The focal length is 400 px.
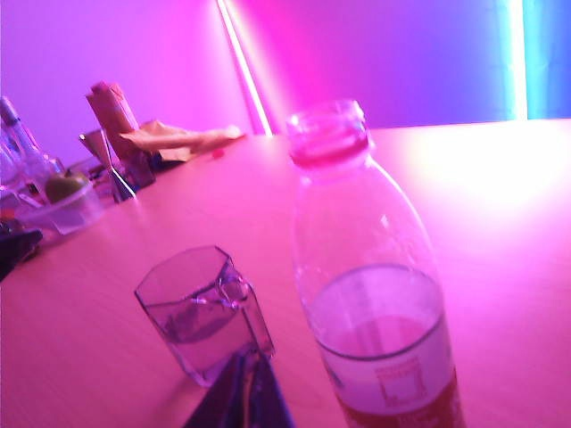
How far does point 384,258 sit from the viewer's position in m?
0.164

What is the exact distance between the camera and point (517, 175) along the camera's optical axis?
517 mm

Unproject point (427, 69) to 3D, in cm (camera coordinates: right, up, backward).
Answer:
(65.3, 68.0, -194.2)

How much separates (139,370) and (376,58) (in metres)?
2.003

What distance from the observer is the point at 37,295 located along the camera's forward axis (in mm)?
625

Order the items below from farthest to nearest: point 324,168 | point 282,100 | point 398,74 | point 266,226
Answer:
point 282,100, point 398,74, point 266,226, point 324,168

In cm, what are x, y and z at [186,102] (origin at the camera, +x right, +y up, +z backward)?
(-51.3, 54.7, -201.1)

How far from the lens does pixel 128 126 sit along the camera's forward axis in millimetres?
1061

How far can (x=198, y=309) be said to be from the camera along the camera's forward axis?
298 mm

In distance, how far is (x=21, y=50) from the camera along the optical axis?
1307 millimetres

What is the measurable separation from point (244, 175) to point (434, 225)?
46.7cm

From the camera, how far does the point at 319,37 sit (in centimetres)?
221.7

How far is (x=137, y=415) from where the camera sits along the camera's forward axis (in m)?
0.351

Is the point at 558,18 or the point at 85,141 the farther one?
the point at 558,18

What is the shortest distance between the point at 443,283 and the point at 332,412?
6.44 inches

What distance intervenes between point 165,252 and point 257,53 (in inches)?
87.68

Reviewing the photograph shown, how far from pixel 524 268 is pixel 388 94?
1921 millimetres

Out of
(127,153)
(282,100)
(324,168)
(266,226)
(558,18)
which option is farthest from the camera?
(282,100)

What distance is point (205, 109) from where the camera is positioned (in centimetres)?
214.2

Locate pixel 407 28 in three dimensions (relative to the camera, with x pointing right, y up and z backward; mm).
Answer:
(543, 861, -1900)

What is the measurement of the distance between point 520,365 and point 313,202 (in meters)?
0.224

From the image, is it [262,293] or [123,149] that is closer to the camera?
[262,293]

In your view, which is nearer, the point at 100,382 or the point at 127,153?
the point at 100,382
